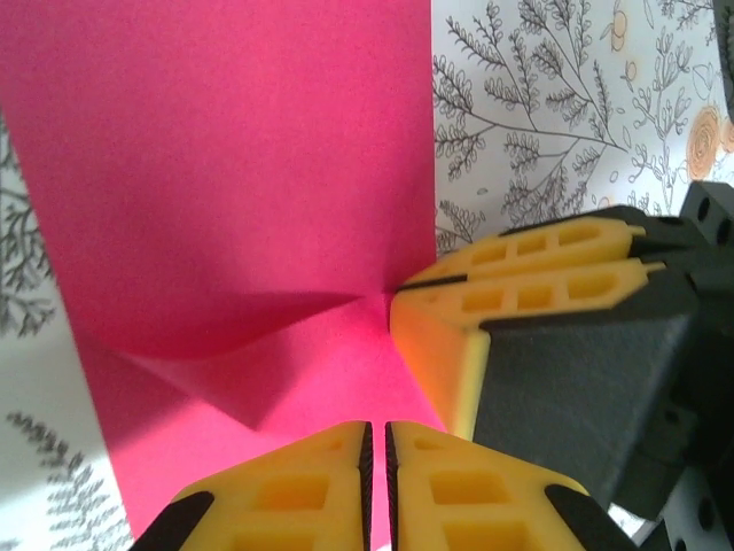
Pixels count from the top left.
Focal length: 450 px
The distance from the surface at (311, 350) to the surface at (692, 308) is 8.4 cm.
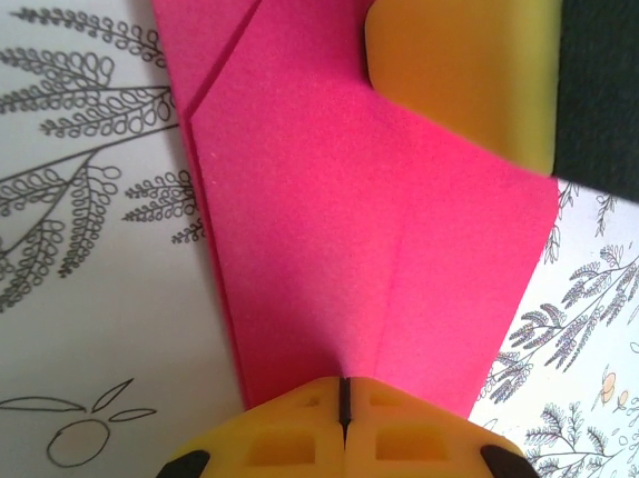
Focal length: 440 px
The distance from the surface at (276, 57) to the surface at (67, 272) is 4.6 cm.
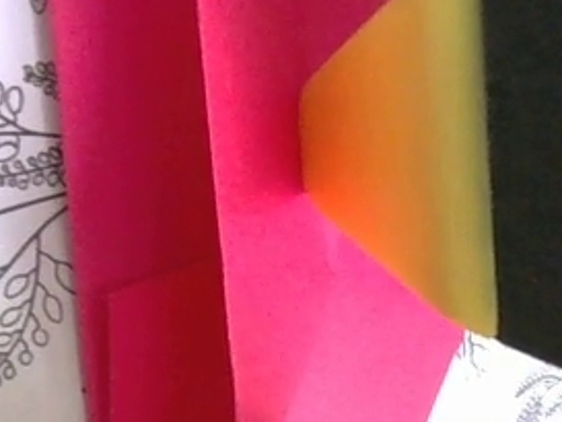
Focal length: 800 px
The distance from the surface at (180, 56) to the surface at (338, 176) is 2.9 cm.
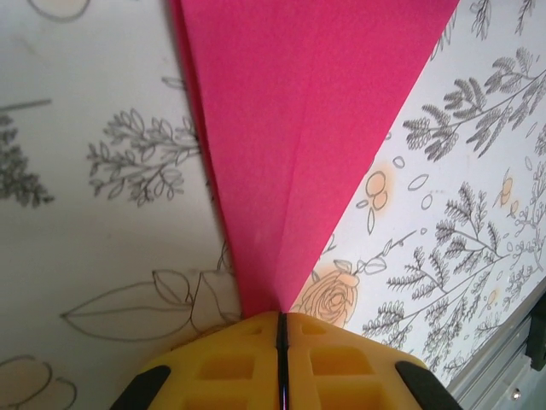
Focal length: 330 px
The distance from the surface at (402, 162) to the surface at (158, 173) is 7.8 cm.
